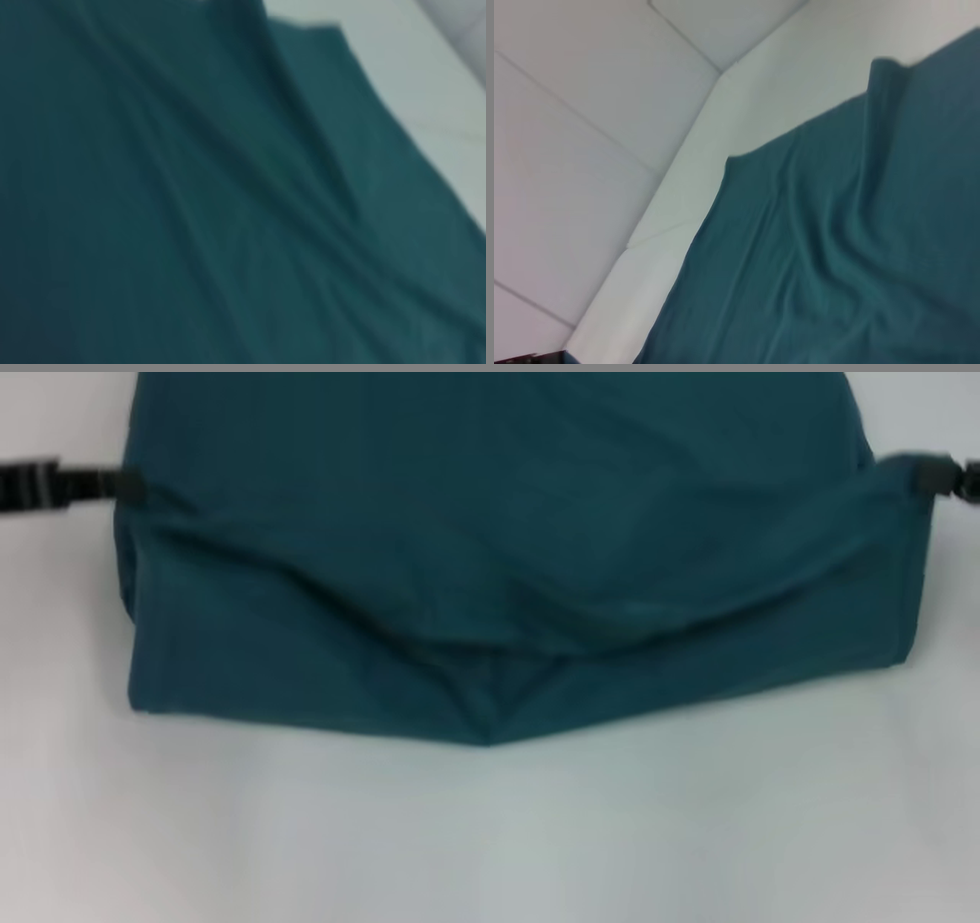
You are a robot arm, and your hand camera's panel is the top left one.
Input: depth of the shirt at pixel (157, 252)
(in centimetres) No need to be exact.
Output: 35 centimetres.
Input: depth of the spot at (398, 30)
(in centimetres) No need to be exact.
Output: 88 centimetres.
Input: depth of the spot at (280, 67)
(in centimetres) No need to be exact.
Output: 56 centimetres.
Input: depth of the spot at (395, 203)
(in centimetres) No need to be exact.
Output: 55 centimetres.
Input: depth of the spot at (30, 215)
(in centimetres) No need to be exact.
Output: 31 centimetres.
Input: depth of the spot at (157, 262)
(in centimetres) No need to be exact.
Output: 35 centimetres.
